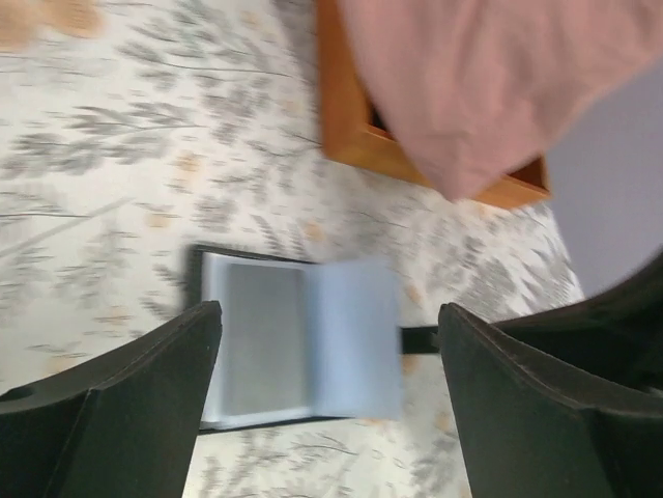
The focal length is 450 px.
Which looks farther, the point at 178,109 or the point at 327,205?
the point at 327,205

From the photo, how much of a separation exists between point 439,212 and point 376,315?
15.2 centimetres

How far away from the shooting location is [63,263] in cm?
22.0

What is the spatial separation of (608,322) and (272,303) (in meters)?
0.186

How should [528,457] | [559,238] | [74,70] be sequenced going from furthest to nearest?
1. [559,238]
2. [74,70]
3. [528,457]

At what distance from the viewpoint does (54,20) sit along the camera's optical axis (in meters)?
0.242

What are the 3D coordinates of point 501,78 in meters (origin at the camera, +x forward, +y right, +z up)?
(0.299, 0.115, 0.115)

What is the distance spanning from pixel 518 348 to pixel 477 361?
12 millimetres

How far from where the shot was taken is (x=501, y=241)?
1.552 feet

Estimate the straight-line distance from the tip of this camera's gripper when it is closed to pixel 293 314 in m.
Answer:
0.150

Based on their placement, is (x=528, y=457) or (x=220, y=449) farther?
(x=220, y=449)

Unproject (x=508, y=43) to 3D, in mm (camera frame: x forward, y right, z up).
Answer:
(288, 115, 134)

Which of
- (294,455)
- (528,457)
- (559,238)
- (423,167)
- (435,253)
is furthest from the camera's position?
(559,238)

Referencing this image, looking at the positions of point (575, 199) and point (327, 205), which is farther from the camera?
point (575, 199)

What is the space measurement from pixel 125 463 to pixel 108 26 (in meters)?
0.261

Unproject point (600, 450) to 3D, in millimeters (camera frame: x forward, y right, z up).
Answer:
(59, 37, -27)

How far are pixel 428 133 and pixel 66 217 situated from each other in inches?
8.91

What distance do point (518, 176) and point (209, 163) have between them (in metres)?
0.340

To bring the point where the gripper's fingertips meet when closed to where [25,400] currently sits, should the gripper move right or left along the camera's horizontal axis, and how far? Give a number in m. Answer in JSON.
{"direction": "left", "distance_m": 0.047}

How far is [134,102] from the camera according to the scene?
0.259 meters

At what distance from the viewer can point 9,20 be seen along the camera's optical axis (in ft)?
0.751

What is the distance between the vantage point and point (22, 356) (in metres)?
0.202

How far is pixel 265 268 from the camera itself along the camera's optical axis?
0.290 meters

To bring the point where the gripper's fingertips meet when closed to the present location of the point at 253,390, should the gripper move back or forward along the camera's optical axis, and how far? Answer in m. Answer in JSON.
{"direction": "forward", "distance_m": 0.117}

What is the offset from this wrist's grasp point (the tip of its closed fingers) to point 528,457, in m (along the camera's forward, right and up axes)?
(-0.068, 0.037, -0.018)

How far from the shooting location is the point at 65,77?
0.785ft

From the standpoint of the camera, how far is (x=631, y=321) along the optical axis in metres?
0.196
